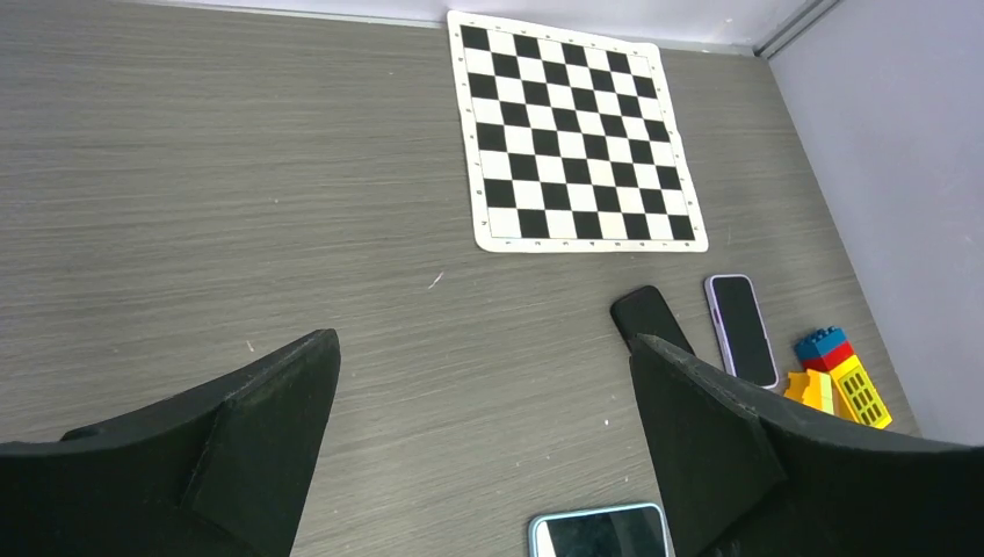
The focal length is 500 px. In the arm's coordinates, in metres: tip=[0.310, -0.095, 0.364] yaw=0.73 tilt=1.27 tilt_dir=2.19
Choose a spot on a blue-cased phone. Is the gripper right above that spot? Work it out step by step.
Blue-cased phone: at (603, 534)
Where the gripper would land: (356, 433)
Error right in the image ≈ 0.249 m
Error up in the image ≈ -0.090 m
Image right, in the arm's axes = (cos(yaw), sin(yaw)) = (cos(0.73), sin(0.73)) = (0.745, 0.667)
Image up, in the arm's axes = (-sin(yaw), cos(yaw)) = (-0.667, 0.745)
Move = error right · image right + error up · image up = 0.249 · (0.745, 0.667) + (-0.090) · (-0.667, 0.745) = (0.246, 0.099) m
Target = tip + move = (0.310, -0.095) + (0.246, 0.099) = (0.556, 0.004) m
Distance to move = √(0.246² + 0.099²) = 0.265 m
Lined up (within 0.02 m)? 0.265 ≥ 0.02, so no
